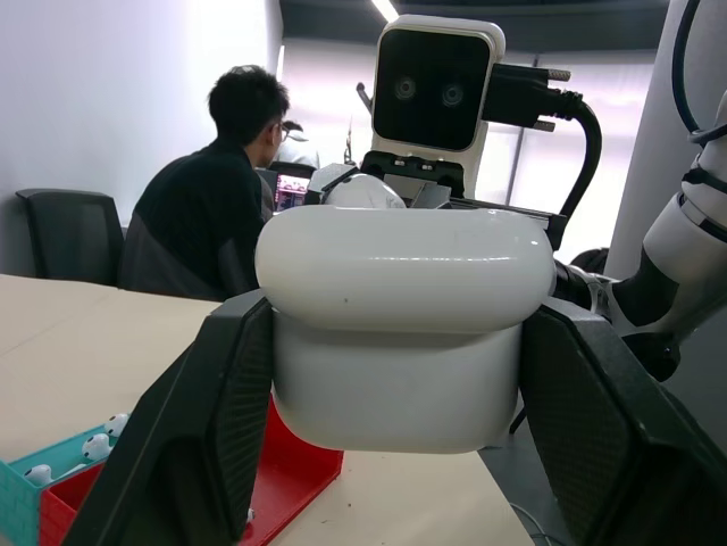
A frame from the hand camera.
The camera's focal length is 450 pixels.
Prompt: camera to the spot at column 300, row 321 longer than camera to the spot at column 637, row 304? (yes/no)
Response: no

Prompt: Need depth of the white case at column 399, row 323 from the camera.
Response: 7.8cm

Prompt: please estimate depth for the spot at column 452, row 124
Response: 17.2cm

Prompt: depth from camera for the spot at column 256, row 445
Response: 7.8cm

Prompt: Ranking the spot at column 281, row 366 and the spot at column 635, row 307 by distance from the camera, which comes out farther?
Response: the spot at column 635, row 307

